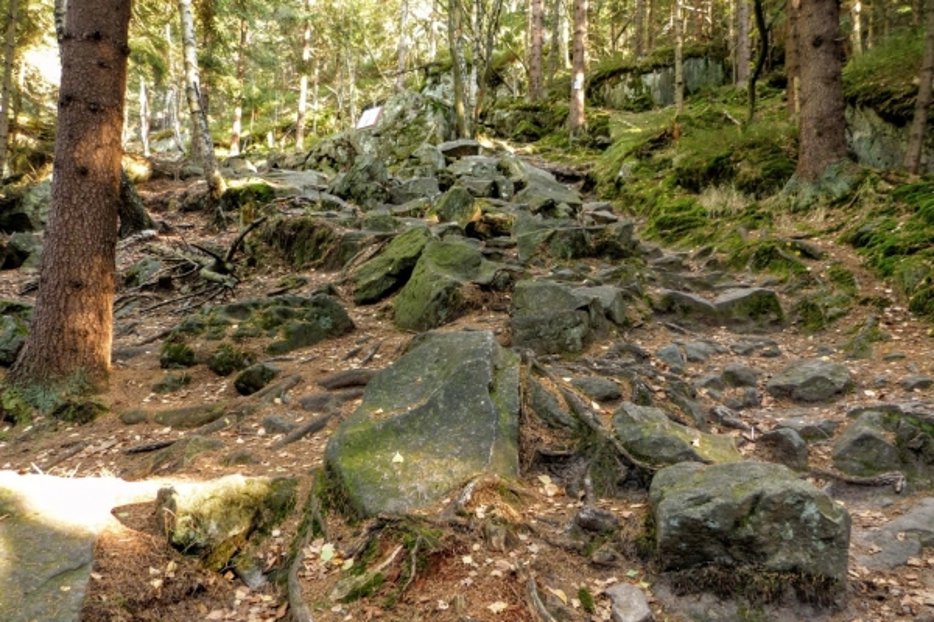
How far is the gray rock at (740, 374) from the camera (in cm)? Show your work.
Endpoints: (722, 369), (758, 381)
Actual size ≈ 37.0 cm
Size in pixels = √((758 - 722)² + (381 - 369)²) = 38 px
Focal length ≈ 630 px
Depth = focal length · actual size / size in pixels = 630 · 37.0 / 38 = 613.4 cm
